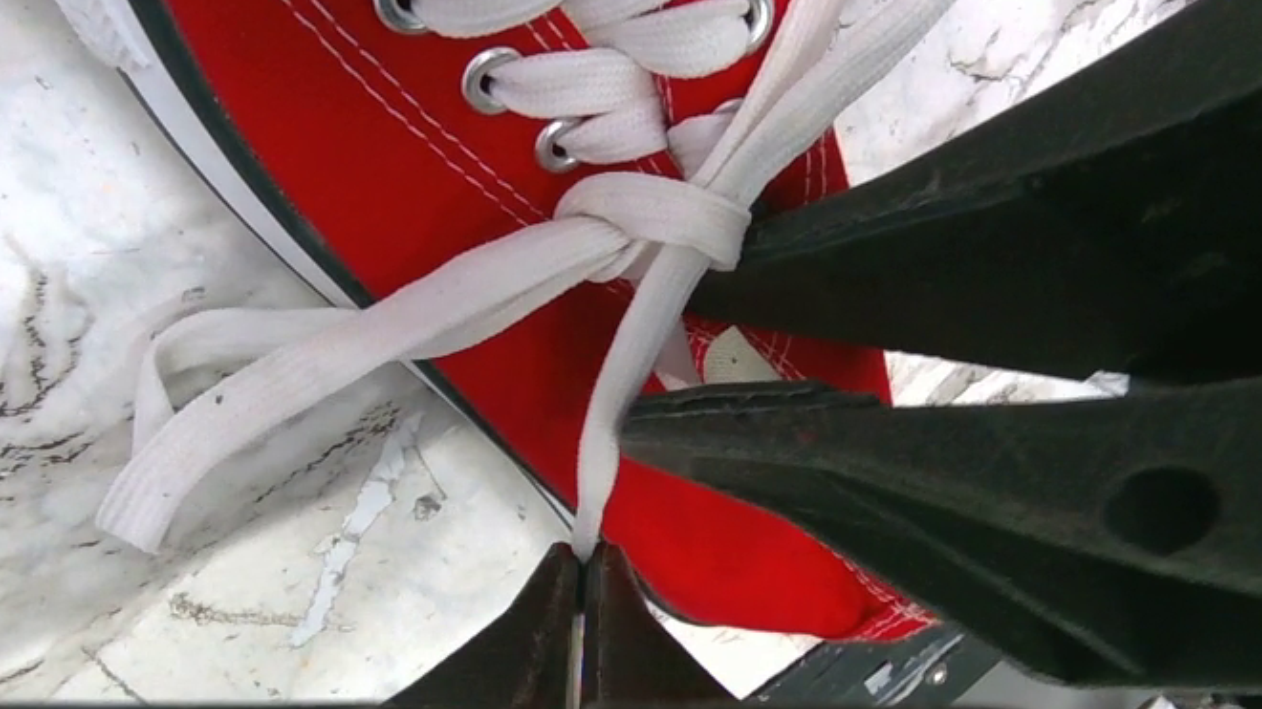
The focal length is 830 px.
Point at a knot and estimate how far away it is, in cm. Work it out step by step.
Position in the image: (656, 207)
Edges: (576, 184), (743, 239)
Size in the image = sqrt((743 - 576)^2 + (239 - 184)^2) = 176 px
Physical size ≈ 2.6 cm
Distance = focal length * physical size / size in the image = 830 * 2.6 / 176 = 12.3 cm
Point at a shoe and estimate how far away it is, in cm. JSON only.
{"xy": [448, 134], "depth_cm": 11.5}
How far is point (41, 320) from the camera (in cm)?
12.1
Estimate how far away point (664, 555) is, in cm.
17.3
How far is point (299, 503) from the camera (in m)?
0.16
